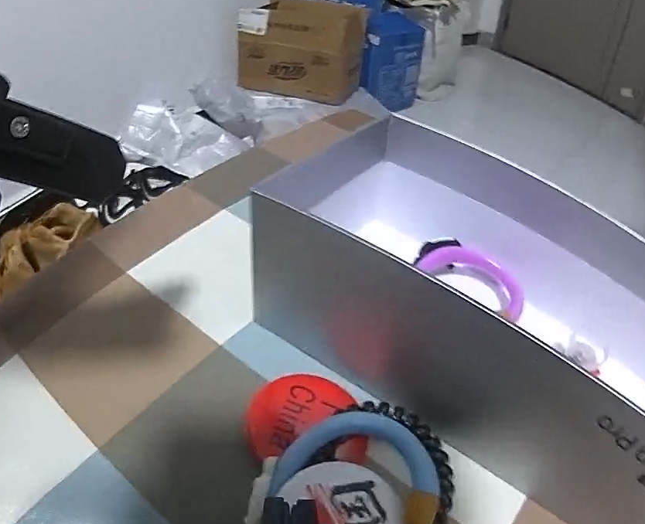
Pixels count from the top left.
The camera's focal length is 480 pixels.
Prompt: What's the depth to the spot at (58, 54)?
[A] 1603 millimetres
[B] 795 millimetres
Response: B

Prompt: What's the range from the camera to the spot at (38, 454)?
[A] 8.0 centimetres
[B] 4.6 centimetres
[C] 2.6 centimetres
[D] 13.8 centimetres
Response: D

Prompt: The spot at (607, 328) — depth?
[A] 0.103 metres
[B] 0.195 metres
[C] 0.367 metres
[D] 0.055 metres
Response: B

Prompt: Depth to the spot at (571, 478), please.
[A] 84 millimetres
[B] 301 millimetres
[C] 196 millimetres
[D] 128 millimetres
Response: D

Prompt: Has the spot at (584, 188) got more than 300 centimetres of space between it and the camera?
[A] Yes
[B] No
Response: B

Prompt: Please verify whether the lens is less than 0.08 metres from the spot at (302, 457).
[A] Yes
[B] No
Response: B

